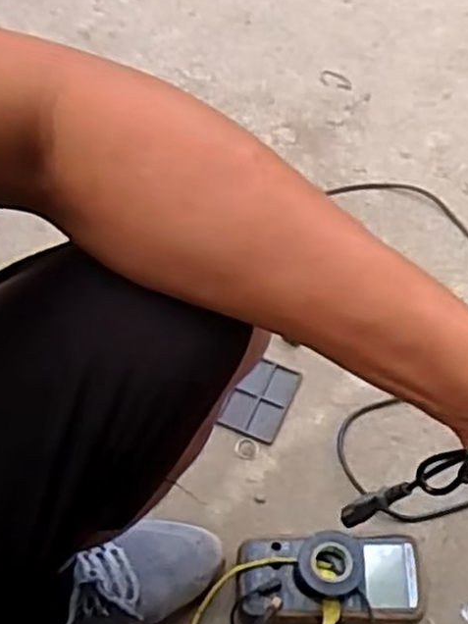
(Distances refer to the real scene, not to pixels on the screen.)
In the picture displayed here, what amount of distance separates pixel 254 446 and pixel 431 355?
0.499 metres

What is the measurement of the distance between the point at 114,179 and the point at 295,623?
20.22 inches

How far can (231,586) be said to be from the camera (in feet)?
2.354

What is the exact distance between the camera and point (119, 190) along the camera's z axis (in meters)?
0.334

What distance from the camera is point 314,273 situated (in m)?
0.328

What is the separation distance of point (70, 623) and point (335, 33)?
2.758ft

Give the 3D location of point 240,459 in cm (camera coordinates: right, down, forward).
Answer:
(0.8, 15.6, 79.8)

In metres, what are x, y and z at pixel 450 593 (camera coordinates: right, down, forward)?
(0.215, 0.279, 0.732)

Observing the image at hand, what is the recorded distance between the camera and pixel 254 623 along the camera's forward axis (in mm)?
682

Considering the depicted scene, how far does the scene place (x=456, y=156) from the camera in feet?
3.254

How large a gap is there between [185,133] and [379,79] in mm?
790

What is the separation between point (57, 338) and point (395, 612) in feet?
1.512

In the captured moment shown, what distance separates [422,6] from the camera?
3.738 ft

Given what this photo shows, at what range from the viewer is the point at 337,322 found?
0.334 m

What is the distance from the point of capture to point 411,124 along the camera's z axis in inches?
40.45

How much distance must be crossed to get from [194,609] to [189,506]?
10.6 centimetres

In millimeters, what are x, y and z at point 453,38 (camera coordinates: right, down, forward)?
(304, -370, 1104)

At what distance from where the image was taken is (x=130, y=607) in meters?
0.665
